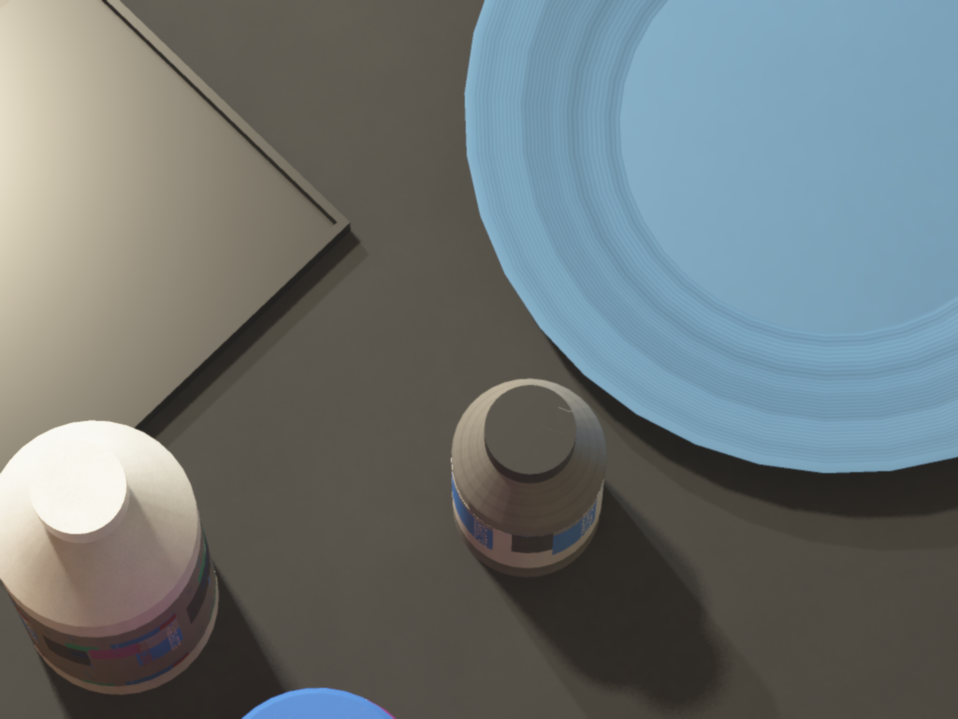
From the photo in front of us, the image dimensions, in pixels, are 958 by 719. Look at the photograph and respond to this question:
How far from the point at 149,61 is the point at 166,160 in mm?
38

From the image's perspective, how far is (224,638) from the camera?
57.88 inches

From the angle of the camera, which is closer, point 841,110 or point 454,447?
point 454,447

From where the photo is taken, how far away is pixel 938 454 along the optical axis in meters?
1.464

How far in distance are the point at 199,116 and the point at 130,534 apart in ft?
0.754

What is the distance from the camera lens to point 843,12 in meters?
1.527

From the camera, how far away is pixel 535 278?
4.867 feet

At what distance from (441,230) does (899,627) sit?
21.4 centimetres

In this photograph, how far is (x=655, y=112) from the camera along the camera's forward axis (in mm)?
1517

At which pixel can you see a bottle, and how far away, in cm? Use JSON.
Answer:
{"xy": [528, 476], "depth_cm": 138.0}

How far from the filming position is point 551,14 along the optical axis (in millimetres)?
1515

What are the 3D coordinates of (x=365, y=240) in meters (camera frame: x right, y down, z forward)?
(-0.040, -0.042, 1.508)

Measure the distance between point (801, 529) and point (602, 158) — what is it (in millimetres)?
150

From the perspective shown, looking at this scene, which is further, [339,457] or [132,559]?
[339,457]

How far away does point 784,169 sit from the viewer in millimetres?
1511

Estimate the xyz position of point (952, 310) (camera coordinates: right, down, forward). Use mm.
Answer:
(167, -17, 1496)

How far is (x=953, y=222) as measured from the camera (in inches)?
59.28
